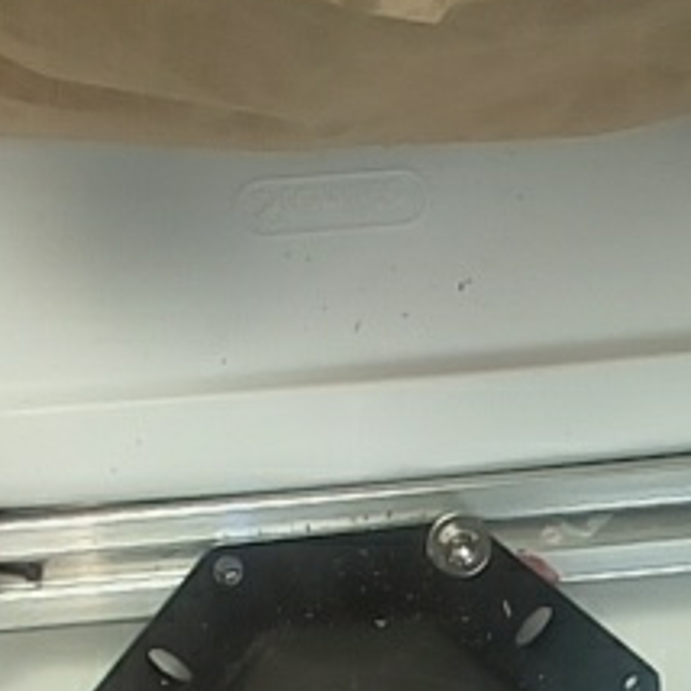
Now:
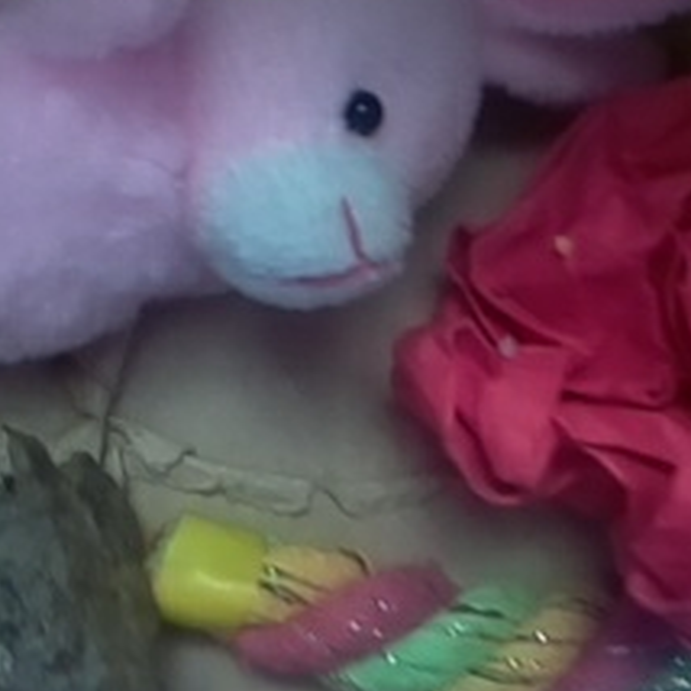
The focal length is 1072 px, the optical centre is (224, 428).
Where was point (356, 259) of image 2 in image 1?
out of view
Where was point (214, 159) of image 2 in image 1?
out of view
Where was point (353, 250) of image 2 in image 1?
out of view
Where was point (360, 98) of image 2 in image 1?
out of view
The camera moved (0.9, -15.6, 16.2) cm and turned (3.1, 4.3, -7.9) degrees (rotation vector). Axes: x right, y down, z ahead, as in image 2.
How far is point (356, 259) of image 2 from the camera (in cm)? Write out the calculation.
Match in image 1: out of view, so can't triangulate
Estimated depth: about 9.0 cm
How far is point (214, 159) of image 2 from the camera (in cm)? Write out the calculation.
Match in image 1: out of view, so can't triangulate
Estimated depth: about 9.1 cm
